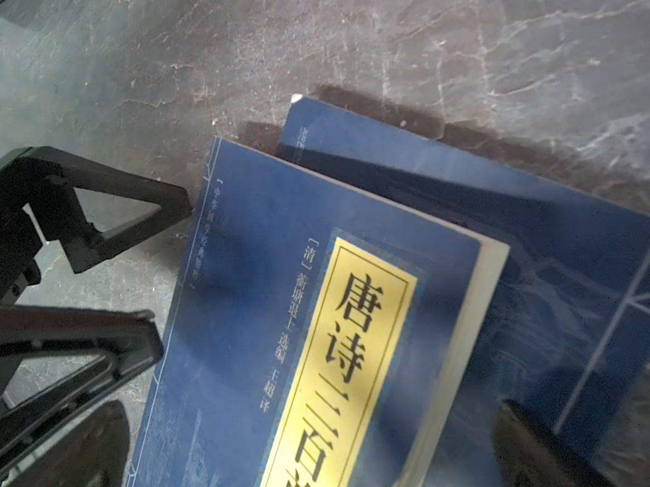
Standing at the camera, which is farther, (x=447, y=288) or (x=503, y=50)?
(x=503, y=50)

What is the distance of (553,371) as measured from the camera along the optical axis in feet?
0.333

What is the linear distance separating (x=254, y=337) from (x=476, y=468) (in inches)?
3.08

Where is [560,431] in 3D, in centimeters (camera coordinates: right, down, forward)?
(6.0, 4.4, 10.1)

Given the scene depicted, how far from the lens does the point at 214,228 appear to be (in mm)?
156

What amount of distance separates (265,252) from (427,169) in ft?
0.203

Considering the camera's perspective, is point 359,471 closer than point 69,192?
Yes

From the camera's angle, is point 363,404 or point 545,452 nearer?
point 545,452

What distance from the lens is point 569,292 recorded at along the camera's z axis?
0.326 ft

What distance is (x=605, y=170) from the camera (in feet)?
0.340

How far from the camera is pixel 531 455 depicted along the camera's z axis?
0.285 ft

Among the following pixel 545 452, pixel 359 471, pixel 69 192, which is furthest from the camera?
pixel 69 192

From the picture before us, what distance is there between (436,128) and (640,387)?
8.7 centimetres

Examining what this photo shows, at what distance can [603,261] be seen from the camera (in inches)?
3.74

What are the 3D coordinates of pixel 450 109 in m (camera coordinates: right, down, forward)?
(0.043, -0.043, 0.127)

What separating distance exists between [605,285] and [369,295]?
0.189 feet

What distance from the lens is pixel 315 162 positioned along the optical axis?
0.465ft

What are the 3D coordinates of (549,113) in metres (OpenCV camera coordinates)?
(0.066, -0.036, 0.111)

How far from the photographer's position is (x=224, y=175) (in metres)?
0.152

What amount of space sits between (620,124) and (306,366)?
0.360 ft

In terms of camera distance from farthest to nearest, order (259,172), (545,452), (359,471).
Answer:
(259,172), (359,471), (545,452)

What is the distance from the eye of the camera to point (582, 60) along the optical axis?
10.6 centimetres

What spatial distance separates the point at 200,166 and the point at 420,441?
16.4cm
